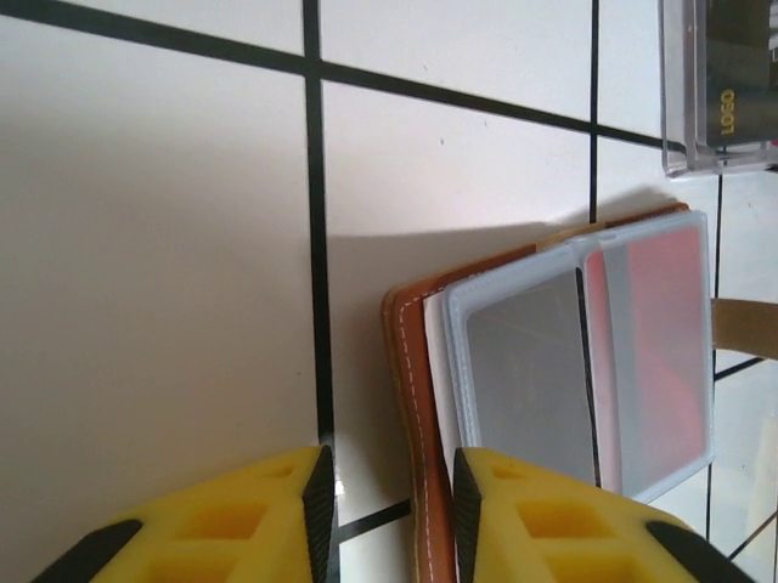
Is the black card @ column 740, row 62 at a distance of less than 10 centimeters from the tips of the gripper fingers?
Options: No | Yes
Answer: No
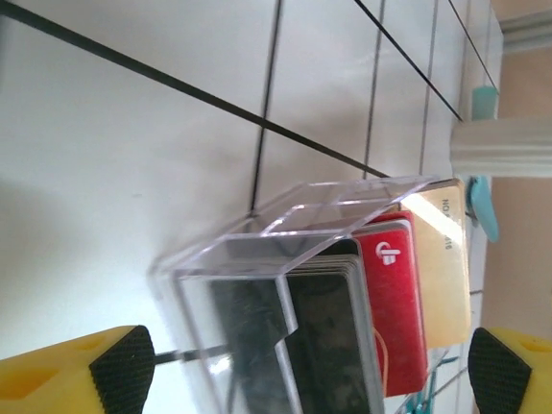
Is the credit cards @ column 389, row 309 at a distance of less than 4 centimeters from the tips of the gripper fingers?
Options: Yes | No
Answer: No
